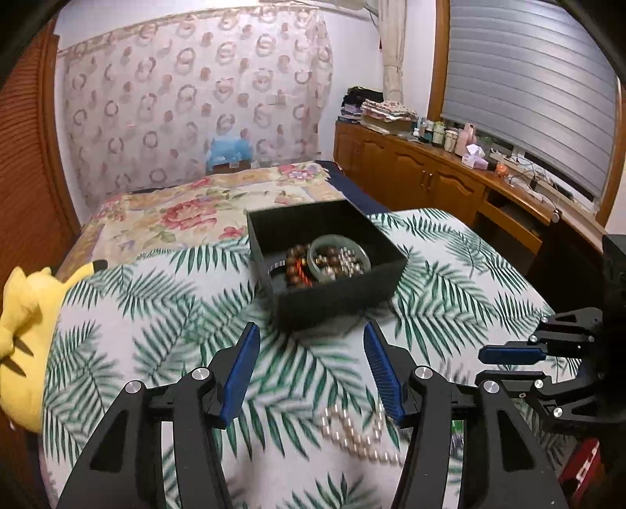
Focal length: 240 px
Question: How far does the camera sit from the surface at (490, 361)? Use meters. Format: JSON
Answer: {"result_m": 0.14}

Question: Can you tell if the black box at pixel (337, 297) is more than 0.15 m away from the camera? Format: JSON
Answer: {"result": true}

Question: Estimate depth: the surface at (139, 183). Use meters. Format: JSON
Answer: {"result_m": 1.52}

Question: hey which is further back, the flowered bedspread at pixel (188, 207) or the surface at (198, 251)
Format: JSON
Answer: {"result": "flowered bedspread at pixel (188, 207)"}

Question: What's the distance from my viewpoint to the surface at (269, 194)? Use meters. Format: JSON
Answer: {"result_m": 1.09}

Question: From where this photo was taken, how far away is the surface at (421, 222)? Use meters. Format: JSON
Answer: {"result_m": 0.39}

